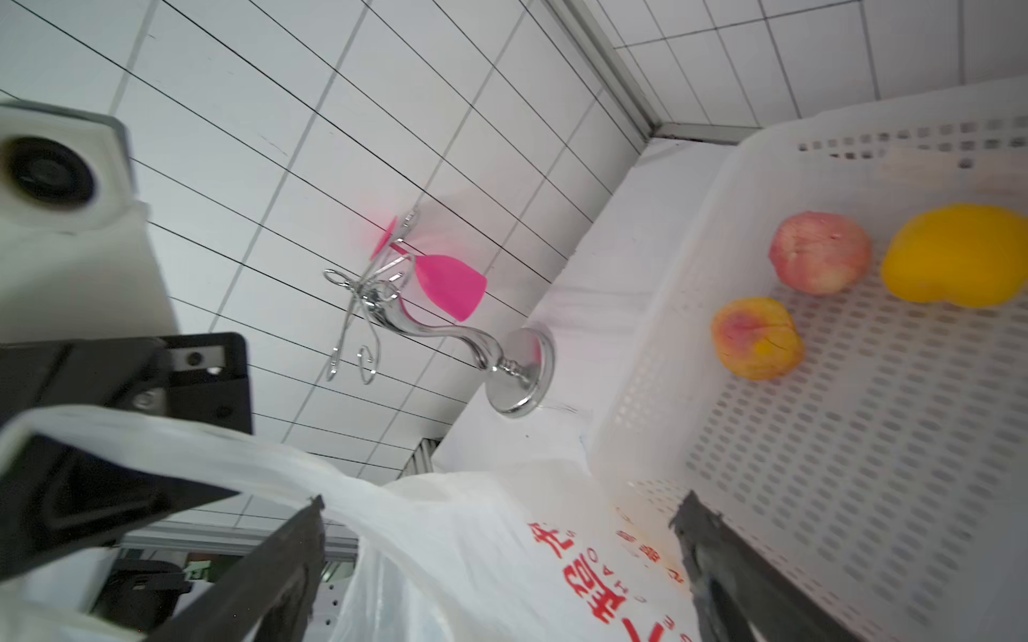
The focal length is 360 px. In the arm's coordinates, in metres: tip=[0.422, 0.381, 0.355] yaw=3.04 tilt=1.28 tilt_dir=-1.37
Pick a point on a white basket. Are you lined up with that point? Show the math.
White basket: at (862, 462)
Going straight down, the gripper lands at: (800, 604)
Offset right in the picture ≈ 0.078 m
Offset up in the picture ≈ 0.081 m
Picture right, in the arm's axes = (cos(yaw), sin(yaw)) = (cos(3.04), sin(3.04)) = (-0.995, 0.101)
Picture up, in the arm's axes = (-sin(yaw), cos(yaw)) = (-0.101, -0.995)
Move = offset right * picture right + offset up * picture up = 0.078 * (-0.995, 0.101) + 0.081 * (-0.101, -0.995) = (-0.086, -0.073) m
Goal = tip + move = (0.422, 0.381) + (-0.086, -0.073) = (0.336, 0.308) m
Length of the move = sqrt((-0.086)^2 + (-0.073)^2) = 0.113 m
Lined up (within 0.02 m)? 0.113 >= 0.02, so no
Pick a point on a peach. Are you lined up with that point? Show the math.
Peach: at (758, 344)
Going straight down, the gripper lands at: (800, 604)
Offset right in the picture ≈ 0.056 m (measured in the arm's xy plane; from this camera angle, the point appears left of the landing spot)
Offset up in the picture ≈ 0.164 m
Picture right, in the arm's axes = (cos(yaw), sin(yaw)) = (cos(3.04), sin(3.04)) = (-0.995, 0.101)
Picture up, in the arm's axes = (-sin(yaw), cos(yaw)) = (-0.101, -0.995)
Move = offset right * picture right + offset up * picture up = 0.056 * (-0.995, 0.101) + 0.164 * (-0.101, -0.995) = (-0.072, -0.158) m
Goal = tip + move = (0.422, 0.381) + (-0.072, -0.158) = (0.350, 0.223) m
Length of the move = sqrt((-0.072)^2 + (-0.158)^2) = 0.174 m
Lined up (within 0.02 m)? 0.174 >= 0.02, so no
